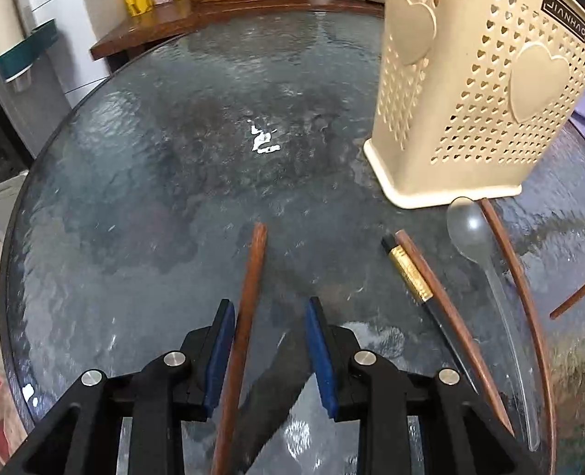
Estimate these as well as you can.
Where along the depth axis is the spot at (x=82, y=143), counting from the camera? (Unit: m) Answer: 0.209 m.
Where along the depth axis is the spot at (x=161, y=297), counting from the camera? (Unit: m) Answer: 0.136 m.
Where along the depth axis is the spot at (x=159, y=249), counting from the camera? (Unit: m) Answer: 0.151 m.
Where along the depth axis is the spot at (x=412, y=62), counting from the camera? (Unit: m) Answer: 0.106 m.
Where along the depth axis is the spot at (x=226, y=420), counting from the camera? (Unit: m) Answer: 0.104 m.
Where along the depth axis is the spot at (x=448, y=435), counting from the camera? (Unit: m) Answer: 0.046 m.
